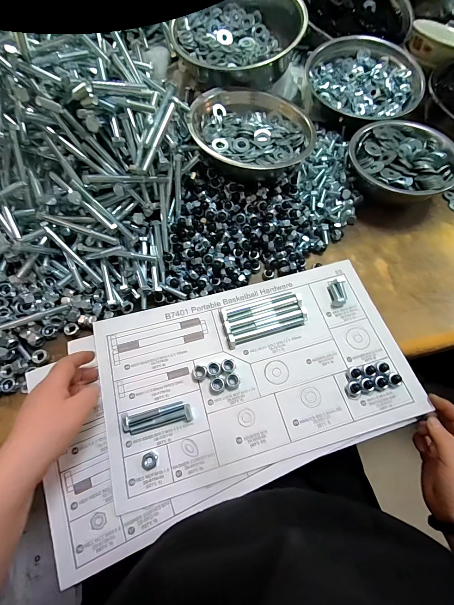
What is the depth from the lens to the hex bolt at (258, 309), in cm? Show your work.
Edge pixels: (221, 314), (301, 305)
Actual size across the line of sight ~ 11.3 cm
Size in pixels = sqrt((301 - 221)**2 + (314 - 305)**2) = 81 px
Focal length ~ 290 px
Depth = focal length * actual size / size in pixels = 290 * 11.3 / 81 = 40.5 cm
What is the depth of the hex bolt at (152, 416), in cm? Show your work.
Edge pixels: (122, 425), (184, 409)
Actual size across the line of sight ~ 7.6 cm
Size in pixels = sqrt((184 - 122)**2 + (425 - 409)**2) = 64 px
Depth = focal length * actual size / size in pixels = 290 * 7.6 / 64 = 34.4 cm
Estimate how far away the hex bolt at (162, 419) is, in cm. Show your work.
Edge pixels: (126, 425), (191, 410)
Actual size across the line of sight ~ 7.8 cm
Size in pixels = sqrt((191 - 126)**2 + (425 - 410)**2) = 67 px
Depth = focal length * actual size / size in pixels = 290 * 7.8 / 67 = 33.8 cm
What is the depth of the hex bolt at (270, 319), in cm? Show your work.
Edge pixels: (224, 332), (306, 312)
Actual size across the line of sight ~ 11.3 cm
Size in pixels = sqrt((306 - 224)**2 + (332 - 312)**2) = 84 px
Depth = focal length * actual size / size in pixels = 290 * 11.3 / 84 = 39.0 cm
